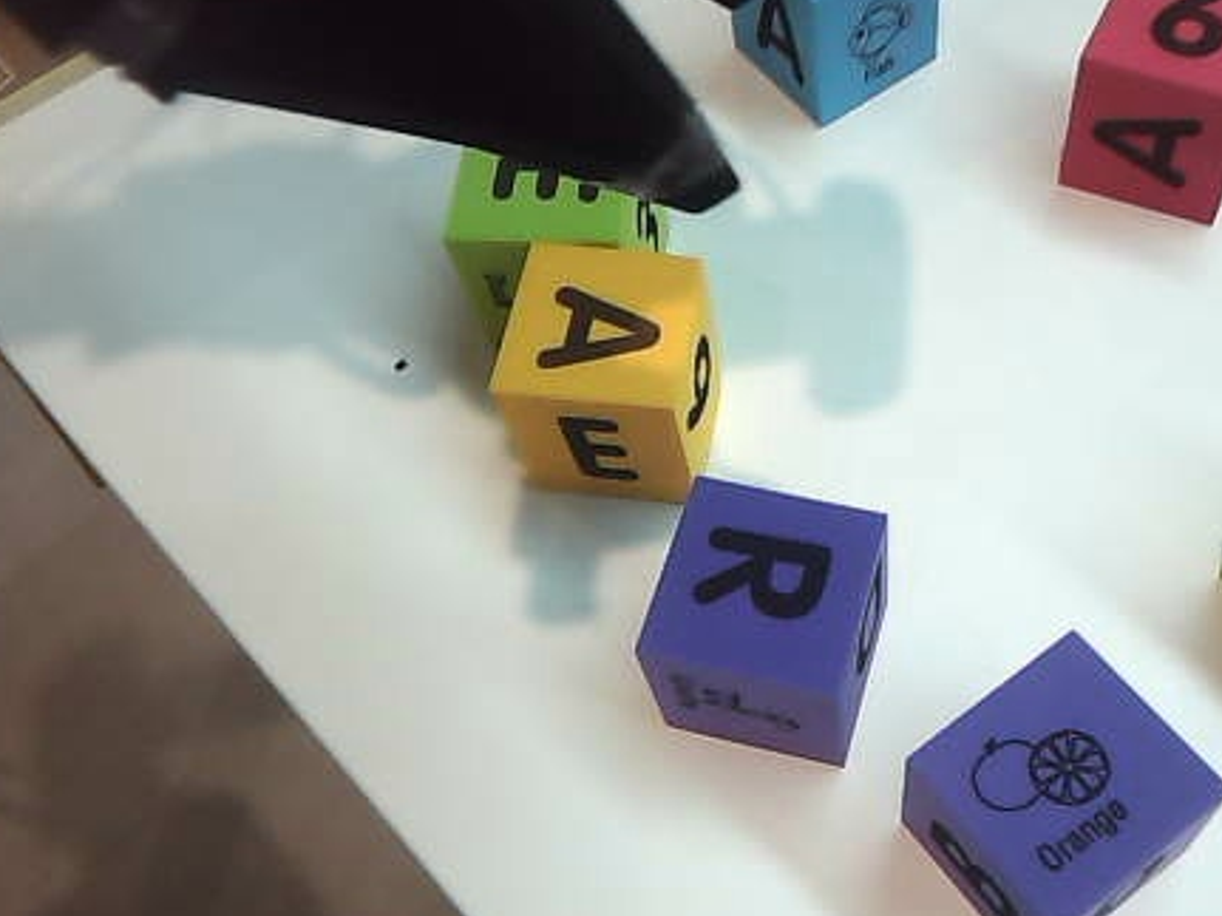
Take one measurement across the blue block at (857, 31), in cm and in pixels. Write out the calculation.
Physical size: about 7.1 cm
Edges: (732, 31), (939, 31)
Size in pixels = 939 - 732 = 207 px
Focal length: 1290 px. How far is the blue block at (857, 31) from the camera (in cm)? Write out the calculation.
Distance = focal length * physical size / size in pixels = 1290 * 7.1 / 207 = 44.2 cm
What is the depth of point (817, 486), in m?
0.382
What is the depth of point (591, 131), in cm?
19.5
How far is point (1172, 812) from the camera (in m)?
0.284
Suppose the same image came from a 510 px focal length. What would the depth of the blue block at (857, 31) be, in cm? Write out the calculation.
Distance = focal length * physical size / size in pixels = 510 * 7.1 / 207 = 17.5 cm
